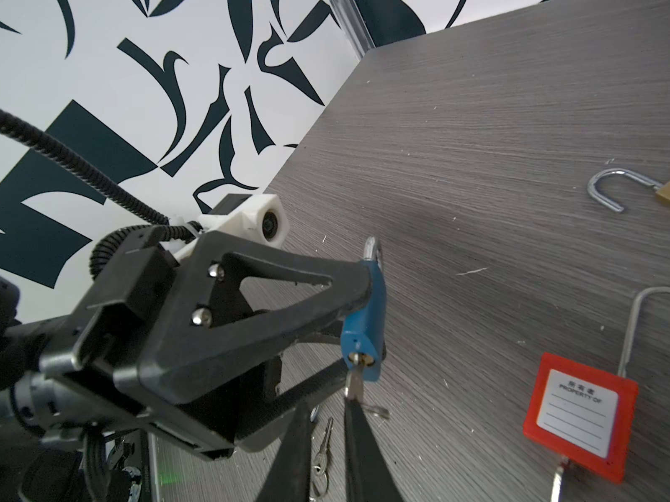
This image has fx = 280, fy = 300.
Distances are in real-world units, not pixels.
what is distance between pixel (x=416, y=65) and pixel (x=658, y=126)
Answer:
0.331 metres
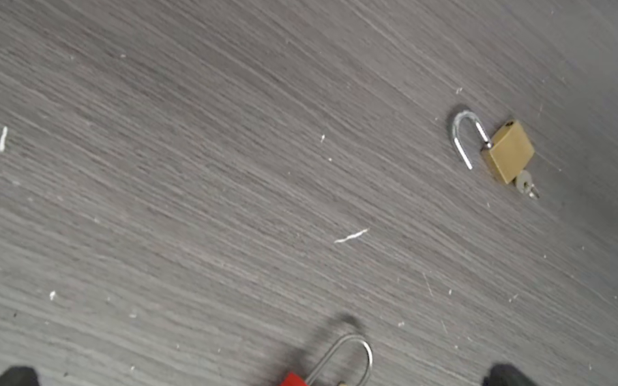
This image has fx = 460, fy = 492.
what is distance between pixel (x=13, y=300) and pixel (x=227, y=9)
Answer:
0.167 metres
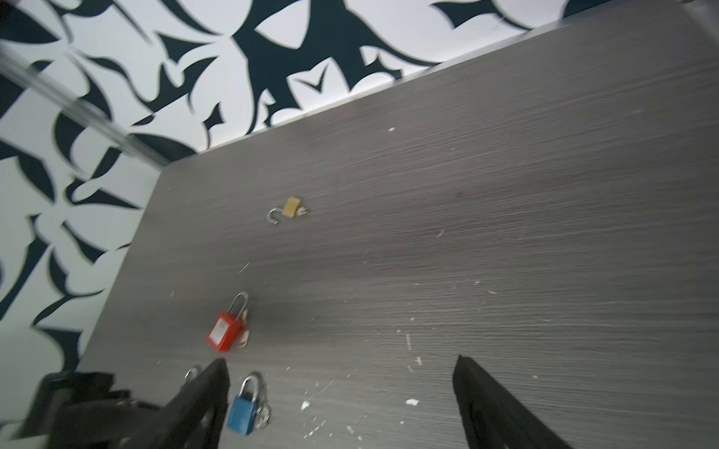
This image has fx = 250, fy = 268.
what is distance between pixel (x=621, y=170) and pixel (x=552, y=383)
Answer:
0.237 metres
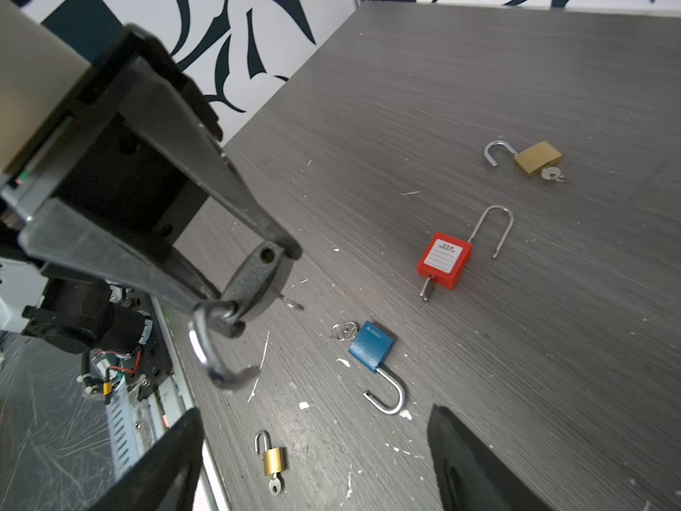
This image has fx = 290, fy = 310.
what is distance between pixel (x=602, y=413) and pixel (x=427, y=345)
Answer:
0.129 metres
